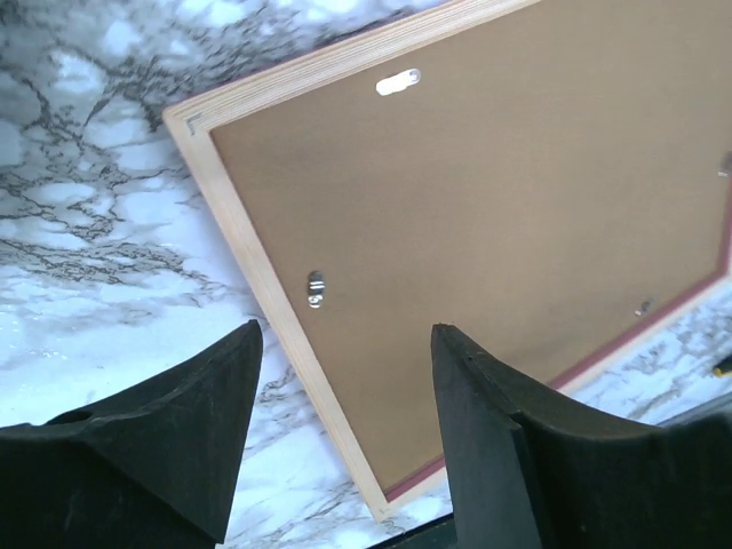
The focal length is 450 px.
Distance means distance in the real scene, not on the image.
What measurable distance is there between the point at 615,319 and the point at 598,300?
0.041 metres

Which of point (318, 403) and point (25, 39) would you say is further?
point (318, 403)

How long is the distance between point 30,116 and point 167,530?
0.625ft

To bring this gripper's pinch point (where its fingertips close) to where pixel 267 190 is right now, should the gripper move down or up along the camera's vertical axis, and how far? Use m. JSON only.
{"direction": "up", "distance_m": 0.065}

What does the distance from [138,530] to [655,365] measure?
0.564m

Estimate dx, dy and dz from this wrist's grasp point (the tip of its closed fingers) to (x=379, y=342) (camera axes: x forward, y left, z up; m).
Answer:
(0.152, -0.013, -0.023)

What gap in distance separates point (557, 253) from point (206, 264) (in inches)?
9.97

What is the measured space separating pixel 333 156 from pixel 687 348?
50.2cm

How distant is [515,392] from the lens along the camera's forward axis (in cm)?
8.7

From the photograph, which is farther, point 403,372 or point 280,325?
point 403,372

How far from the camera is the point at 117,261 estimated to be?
22.3cm

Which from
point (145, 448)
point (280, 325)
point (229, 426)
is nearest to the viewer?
point (145, 448)

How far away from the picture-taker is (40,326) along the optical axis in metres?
0.219

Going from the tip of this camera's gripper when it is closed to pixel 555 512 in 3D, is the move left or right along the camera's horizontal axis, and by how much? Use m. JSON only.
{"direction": "right", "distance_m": 0.031}

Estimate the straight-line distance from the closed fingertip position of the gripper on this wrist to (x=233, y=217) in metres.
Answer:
0.107

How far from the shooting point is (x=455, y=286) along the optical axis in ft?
1.018

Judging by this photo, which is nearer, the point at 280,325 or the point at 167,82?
the point at 167,82

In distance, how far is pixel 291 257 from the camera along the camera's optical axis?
0.250m

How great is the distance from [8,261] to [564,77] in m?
0.329

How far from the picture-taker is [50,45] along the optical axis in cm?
18.1

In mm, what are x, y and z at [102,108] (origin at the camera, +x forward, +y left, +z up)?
(196, 118, 76)

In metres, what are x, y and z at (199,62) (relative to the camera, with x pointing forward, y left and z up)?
(0.205, 0.078, 0.100)

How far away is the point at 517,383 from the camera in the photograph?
92 mm

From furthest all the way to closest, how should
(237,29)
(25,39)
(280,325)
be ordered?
(280,325)
(237,29)
(25,39)

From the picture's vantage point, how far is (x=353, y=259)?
10.54 inches

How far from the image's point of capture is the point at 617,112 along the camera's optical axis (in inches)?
12.69

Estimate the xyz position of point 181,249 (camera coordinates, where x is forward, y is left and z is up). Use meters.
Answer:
(0.234, 0.098, 0.016)
